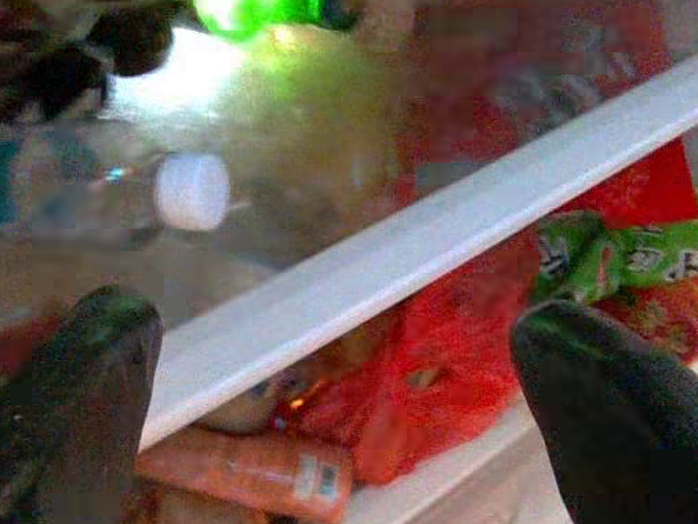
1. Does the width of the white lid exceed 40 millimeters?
no
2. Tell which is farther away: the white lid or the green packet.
the green packet
